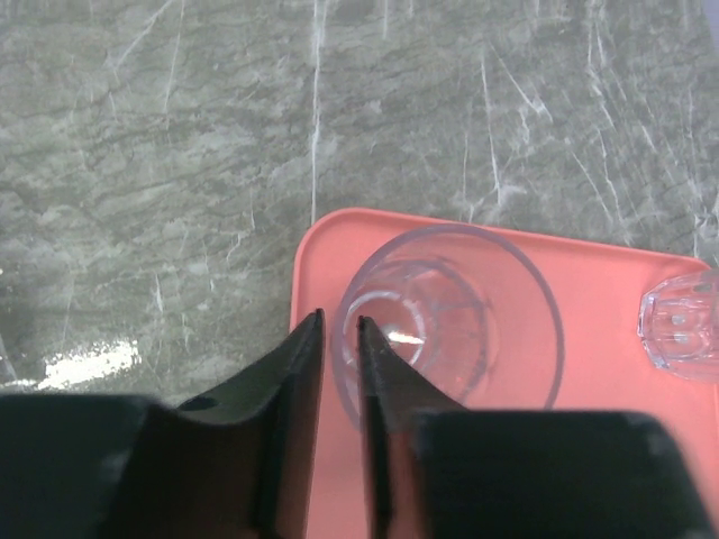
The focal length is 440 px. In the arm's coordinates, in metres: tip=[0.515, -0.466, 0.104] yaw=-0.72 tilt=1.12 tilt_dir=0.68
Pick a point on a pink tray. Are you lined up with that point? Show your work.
Pink tray: at (598, 281)
Where the gripper would land if it went straight down: (294, 337)
Offset right in the image ≈ 0.197 m
Offset up in the image ≈ 0.042 m
Image right, in the arm's axes = (cos(yaw), sin(yaw)) = (cos(-0.72), sin(-0.72)) = (0.752, -0.659)
Image up, in the arm's axes = (-sin(yaw), cos(yaw)) = (0.659, 0.752)
Move = offset right × image right + offset up × image up = 0.197 × (0.752, -0.659) + 0.042 × (0.659, 0.752) = (0.176, -0.098) m
New position = tip + move = (0.515, -0.466) + (0.176, -0.098) = (0.691, -0.564) m
Distance to move = √(0.176² + (-0.098)²) = 0.201 m
Lined up (within 0.02 m)? 0.201 ≥ 0.02, so no
